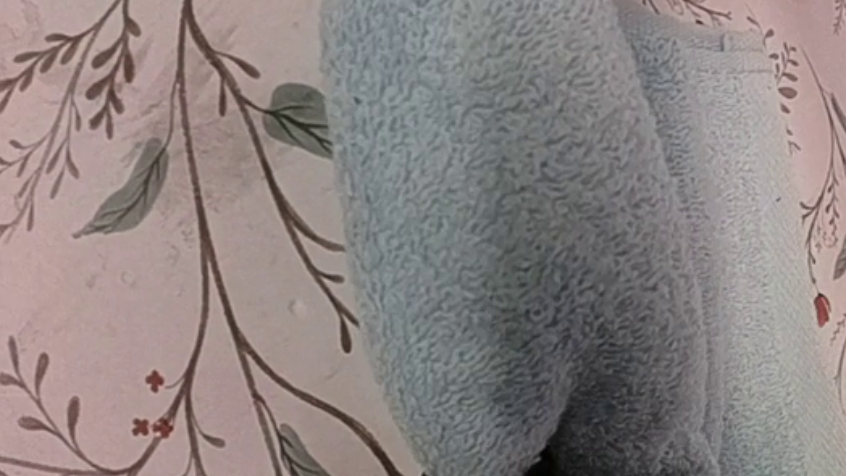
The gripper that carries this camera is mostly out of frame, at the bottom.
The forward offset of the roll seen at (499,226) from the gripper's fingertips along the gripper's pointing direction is 0.8 cm.
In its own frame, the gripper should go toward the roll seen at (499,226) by 0.1 cm right and 4.8 cm up.
